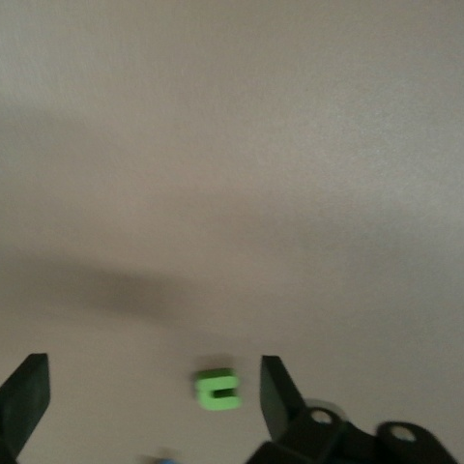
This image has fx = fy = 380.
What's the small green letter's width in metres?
0.026 m
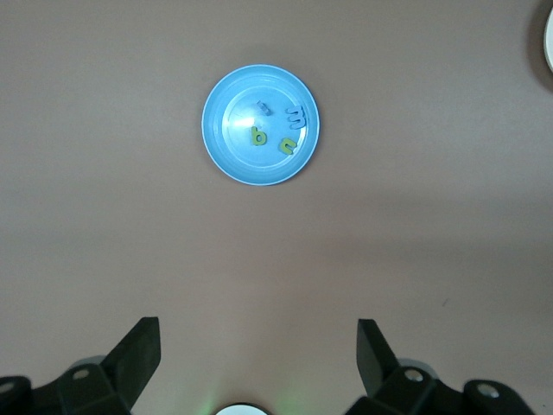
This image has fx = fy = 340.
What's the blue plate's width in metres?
0.200 m
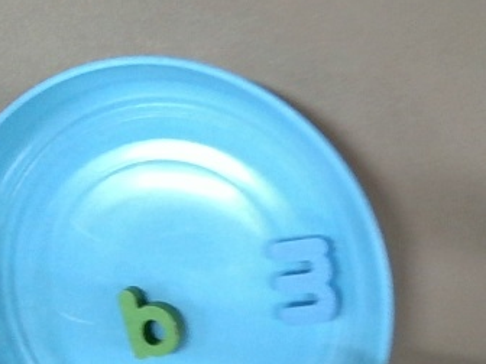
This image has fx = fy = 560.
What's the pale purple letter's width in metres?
0.027 m
